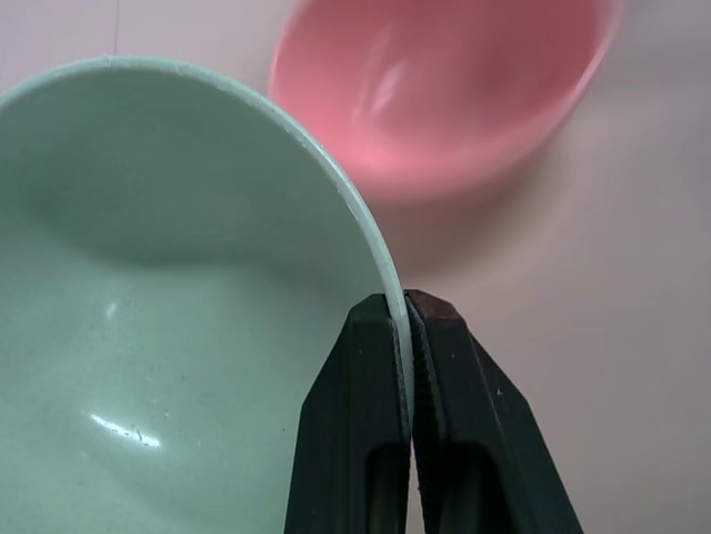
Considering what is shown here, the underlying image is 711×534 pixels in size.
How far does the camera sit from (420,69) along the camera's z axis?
21.0cm

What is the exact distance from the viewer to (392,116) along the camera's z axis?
210 millimetres

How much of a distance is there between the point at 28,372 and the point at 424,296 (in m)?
0.126

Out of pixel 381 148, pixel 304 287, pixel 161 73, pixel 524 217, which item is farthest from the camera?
pixel 381 148

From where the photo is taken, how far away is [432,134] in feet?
0.658

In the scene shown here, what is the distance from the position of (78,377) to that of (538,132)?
178 millimetres

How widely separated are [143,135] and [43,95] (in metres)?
0.020

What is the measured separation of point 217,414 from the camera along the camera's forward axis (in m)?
0.129

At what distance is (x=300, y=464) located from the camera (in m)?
0.060

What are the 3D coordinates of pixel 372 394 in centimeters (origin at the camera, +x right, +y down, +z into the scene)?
(0.2, 1.8, 6.4)

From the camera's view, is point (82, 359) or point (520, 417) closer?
point (520, 417)

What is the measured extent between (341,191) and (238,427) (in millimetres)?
82

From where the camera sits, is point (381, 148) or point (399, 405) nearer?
point (399, 405)

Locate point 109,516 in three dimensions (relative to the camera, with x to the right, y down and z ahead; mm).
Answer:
(-73, 74, 128)

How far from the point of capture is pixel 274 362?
0.401ft

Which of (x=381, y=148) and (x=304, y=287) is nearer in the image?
(x=304, y=287)

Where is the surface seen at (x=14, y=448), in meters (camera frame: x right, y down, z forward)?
(-0.102, 0.054, 0.129)

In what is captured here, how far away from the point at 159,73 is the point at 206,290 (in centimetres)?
6.4

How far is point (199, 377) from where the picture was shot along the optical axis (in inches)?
5.14

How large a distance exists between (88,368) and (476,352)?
12.3 cm

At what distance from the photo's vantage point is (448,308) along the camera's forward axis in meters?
0.079

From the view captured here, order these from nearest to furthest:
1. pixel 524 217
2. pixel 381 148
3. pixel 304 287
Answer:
pixel 304 287 < pixel 524 217 < pixel 381 148

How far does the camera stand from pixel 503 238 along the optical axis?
0.170m
